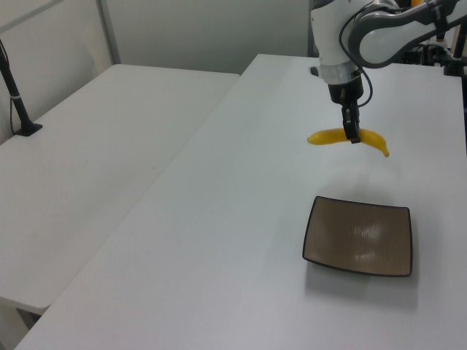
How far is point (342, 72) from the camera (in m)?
0.962
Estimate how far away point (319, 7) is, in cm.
90.3
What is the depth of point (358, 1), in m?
0.894
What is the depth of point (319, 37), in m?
0.933
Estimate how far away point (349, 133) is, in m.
1.055
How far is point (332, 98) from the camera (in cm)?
103.0
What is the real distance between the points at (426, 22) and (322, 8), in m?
0.204
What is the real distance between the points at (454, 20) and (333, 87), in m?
0.283
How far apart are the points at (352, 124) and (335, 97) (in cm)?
7.4
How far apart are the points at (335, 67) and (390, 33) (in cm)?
16.4
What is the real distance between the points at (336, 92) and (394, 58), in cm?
18.0
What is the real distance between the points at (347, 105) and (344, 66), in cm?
9.8
